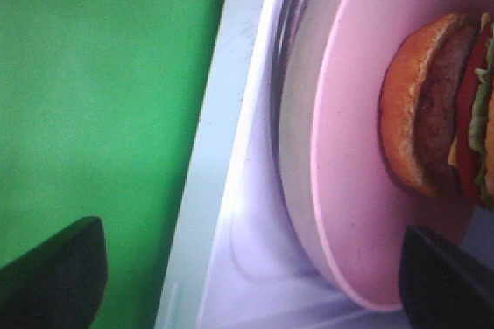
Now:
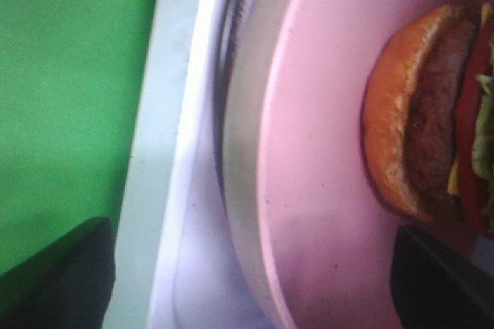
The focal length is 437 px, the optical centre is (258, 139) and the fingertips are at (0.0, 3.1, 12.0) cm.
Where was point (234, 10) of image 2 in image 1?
[290, 9]
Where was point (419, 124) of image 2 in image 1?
[428, 107]
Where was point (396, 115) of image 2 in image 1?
[409, 100]
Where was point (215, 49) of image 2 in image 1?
[273, 41]
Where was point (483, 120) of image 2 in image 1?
[478, 104]
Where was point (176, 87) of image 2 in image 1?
[242, 64]
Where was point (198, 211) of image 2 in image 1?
[252, 164]
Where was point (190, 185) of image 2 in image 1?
[248, 143]
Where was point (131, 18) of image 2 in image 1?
[202, 13]
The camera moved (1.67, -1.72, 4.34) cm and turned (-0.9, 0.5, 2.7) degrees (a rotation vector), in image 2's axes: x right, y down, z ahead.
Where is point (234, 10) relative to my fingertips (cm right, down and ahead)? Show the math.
Match in image 1: (290, 9)
Lens distortion: small
Corrected for the turn = (290, 9) rotated by (0.9, -0.5, -2.7) degrees = (280, 0)
Shift in x = 280 − 234 = 46 px
Pixels from centre = 280 − 258 = 22 px
Depth = (focal length × move right − pixels from centre × move ahead) ÷ shift = (437 × 1.67 − 22 × 4.34) ÷ 46 = (729.79 − 95.48) ÷ 46 = 634.31 ÷ 46 = 13.8 cm
Right of the camera = (x − centre x) × depth ÷ focal length = (234 − 258) × 13.8 ÷ 437 = -0.8 cm
Down from the camera = (y − centre y) × depth ÷ focal length = (10 − 139) × 13.8 ÷ 437 = -4.1 cm
From the fingertips = (right, down, depth) − fingertips = (-0.8, -4.1, 13.8) − (0.0, 3.1, 12.0) = (-0.8, -7.2, 1.8) cm
Between the fingers? no
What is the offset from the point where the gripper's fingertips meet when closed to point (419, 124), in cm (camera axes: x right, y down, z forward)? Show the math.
Match in image 1: (428, 107)
Lens distortion: small
Corrected for the turn = (428, 107) rotated by (0.9, -0.5, -2.7) degrees = (422, 92)
Shift in y = 92 − 124 = -32 px
Pixels from centre = 92 − 139 = -47 px
Depth = (focal length × move down − pixels from centre × move ahead) ÷ shift = (437 × (-1.72) − (-47) × 4.34) ÷ (-32) = (-751.64 − (-203.98)) ÷ (-32) = -547.66 ÷ (-32) = 17.1 cm
Right of the camera = (x − centre x) × depth ÷ focal length = (419 − 258) × 17.1 ÷ 437 = 6.3 cm
Down from the camera = (y − centre y) × depth ÷ focal length = (124 − 139) × 17.1 ÷ 437 = -0.6 cm
From the fingertips = (right, down, depth) − fingertips = (6.3, -0.6, 17.1) − (0.0, 3.1, 12.0) = (6.3, -3.7, 5.1) cm
Between the fingers? no
